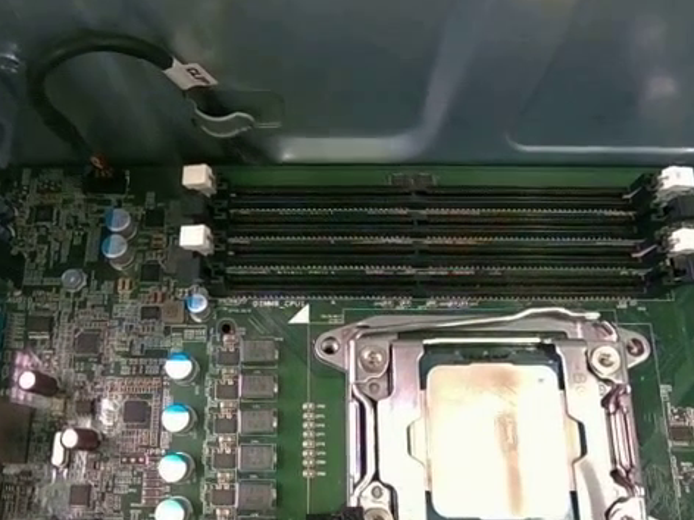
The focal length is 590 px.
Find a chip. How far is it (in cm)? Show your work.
Position in the image: (258, 457)
Edges: (238, 458), (275, 458)
Span in the image = 275 - 238 = 37 px
Real span ≈ 1.0 cm
Distance = focal length · real span / span in the image = 590 · 1.0 / 37 = 15.9 cm
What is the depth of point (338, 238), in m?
0.189
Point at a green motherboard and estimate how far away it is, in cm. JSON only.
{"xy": [105, 332], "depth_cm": 18.1}
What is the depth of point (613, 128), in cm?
17.9
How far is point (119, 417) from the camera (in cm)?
17.4
